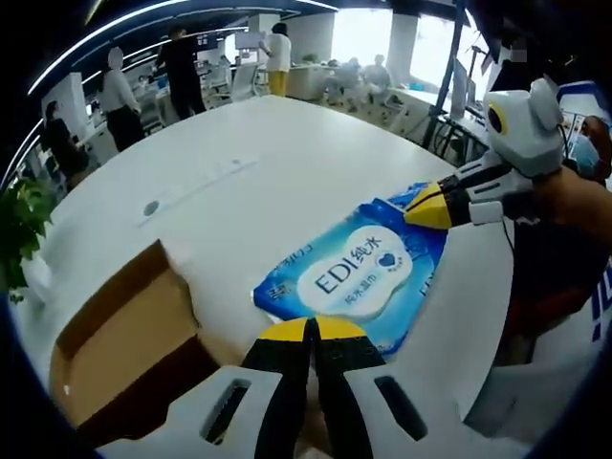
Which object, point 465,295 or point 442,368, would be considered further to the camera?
point 465,295

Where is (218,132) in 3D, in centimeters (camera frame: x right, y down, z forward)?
(-29.7, -29.9, 53.2)

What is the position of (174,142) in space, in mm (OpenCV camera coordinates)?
(-458, -283, 506)

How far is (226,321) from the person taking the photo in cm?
19.4

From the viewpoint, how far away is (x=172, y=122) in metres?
1.951

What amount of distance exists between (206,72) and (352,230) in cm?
328.4

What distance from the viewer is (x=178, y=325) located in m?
0.172

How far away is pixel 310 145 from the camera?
467mm

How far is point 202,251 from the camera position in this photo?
25.2cm

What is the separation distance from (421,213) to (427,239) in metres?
0.027

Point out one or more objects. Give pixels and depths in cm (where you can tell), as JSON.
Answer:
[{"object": "blue wipes pack", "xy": [359, 277], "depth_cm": 16.0}, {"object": "cardboard shoe box", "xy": [124, 354]}, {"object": "white desk", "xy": [287, 153], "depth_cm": 43.6}]

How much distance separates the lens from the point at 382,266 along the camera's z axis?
16.5 centimetres

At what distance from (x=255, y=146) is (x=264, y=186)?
17.5 centimetres

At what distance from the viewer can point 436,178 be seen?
418 mm

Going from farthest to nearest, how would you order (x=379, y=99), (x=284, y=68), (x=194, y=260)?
1. (x=379, y=99)
2. (x=284, y=68)
3. (x=194, y=260)

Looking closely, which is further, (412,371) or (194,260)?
(194,260)

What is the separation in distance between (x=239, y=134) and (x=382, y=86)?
329.9cm

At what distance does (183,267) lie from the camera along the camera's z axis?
23.3 centimetres
